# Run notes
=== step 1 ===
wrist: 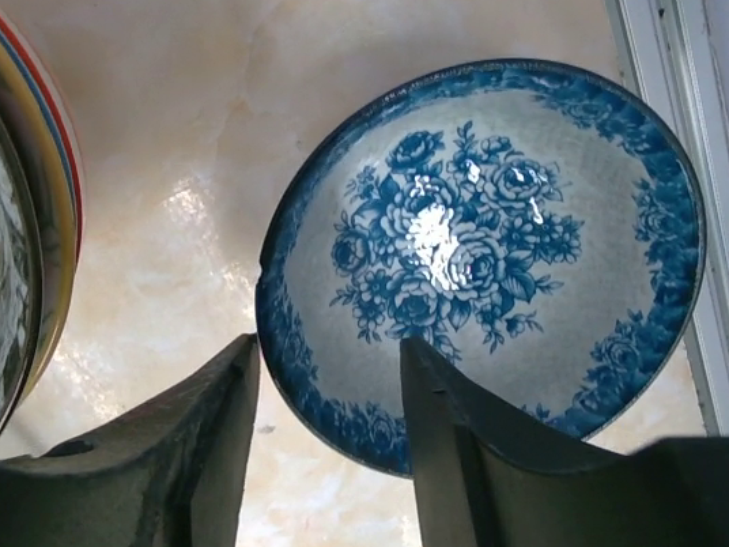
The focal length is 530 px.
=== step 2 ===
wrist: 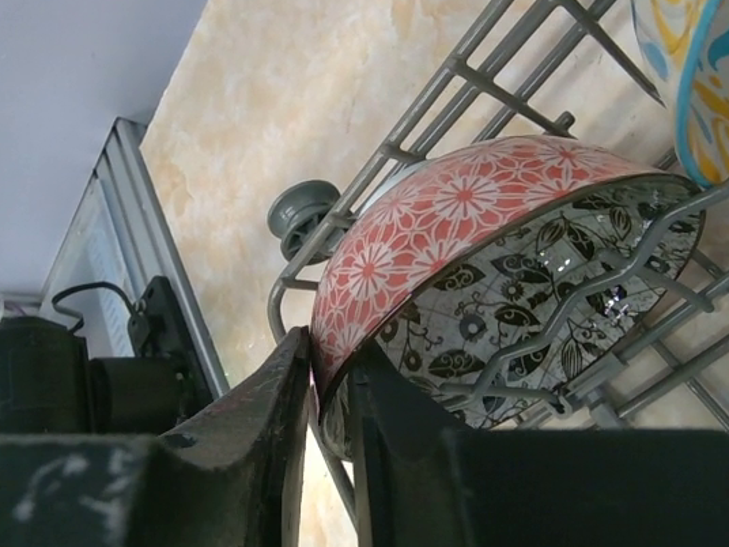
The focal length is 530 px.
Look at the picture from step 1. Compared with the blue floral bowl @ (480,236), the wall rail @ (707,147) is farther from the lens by 5.7 cm.
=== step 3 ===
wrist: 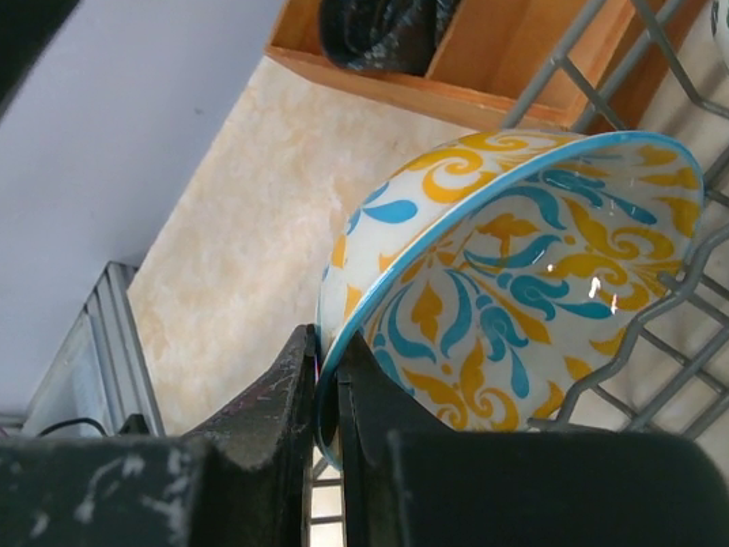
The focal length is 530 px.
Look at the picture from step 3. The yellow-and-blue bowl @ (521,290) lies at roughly 19.4 cm from the camera.
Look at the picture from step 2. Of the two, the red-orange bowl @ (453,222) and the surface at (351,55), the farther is the surface at (351,55).
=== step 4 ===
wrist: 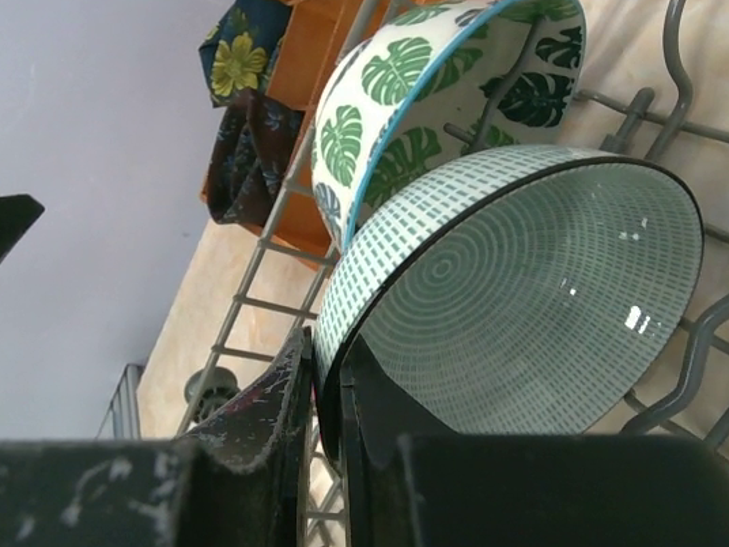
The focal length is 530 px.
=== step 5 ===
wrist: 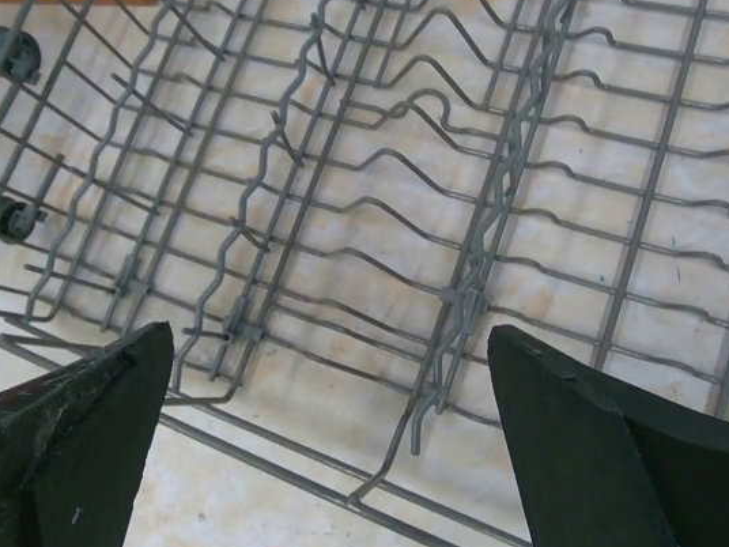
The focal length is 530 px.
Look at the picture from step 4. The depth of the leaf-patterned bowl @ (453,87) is 21.6 cm.
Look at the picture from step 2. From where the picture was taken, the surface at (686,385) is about 18.0 cm away.
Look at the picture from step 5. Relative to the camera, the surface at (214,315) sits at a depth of 32.8 cm.
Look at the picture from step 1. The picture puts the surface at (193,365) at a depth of 19.8 cm.
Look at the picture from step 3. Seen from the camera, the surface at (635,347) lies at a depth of 22.2 cm.
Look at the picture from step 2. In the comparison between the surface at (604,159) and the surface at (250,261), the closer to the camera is the surface at (604,159).
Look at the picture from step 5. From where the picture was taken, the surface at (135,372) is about 12.4 cm away.
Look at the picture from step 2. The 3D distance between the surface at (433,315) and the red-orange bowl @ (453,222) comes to 9.1 cm.
